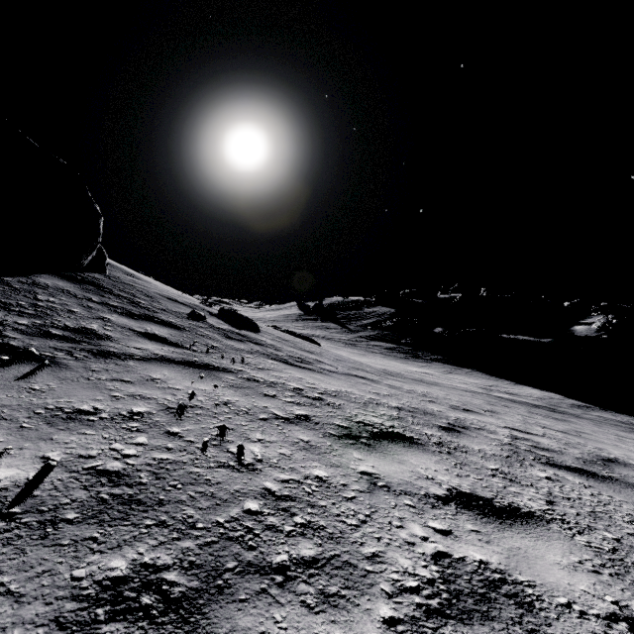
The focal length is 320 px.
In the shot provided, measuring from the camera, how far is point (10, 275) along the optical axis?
4.71 meters

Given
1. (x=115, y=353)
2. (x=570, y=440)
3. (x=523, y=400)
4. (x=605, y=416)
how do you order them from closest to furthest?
(x=115, y=353) < (x=570, y=440) < (x=523, y=400) < (x=605, y=416)

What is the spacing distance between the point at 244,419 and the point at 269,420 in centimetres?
21

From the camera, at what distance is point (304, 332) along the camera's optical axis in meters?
38.2

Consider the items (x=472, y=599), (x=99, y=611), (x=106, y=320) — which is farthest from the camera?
(x=106, y=320)

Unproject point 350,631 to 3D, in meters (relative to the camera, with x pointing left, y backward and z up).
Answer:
(-0.10, -0.96, -0.95)

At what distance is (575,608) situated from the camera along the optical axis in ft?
4.14

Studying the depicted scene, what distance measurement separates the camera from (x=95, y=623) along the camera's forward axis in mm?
809

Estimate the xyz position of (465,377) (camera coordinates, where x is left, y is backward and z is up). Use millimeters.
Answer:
(-11278, -24141, -4640)

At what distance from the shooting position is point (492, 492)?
7.39ft

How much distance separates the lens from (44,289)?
15.2ft

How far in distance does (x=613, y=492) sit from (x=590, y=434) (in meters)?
6.56

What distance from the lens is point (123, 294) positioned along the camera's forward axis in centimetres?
634

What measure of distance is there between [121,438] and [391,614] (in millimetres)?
1487

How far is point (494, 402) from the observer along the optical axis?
437 inches

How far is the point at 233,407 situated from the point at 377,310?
176ft

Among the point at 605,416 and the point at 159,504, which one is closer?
the point at 159,504

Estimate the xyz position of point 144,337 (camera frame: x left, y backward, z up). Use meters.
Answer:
(2.30, -4.22, -0.27)

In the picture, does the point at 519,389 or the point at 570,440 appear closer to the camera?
the point at 570,440

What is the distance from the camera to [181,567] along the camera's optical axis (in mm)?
1030

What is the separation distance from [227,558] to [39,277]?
604cm

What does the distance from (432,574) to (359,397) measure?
305 centimetres

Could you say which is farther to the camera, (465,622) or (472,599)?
(472,599)
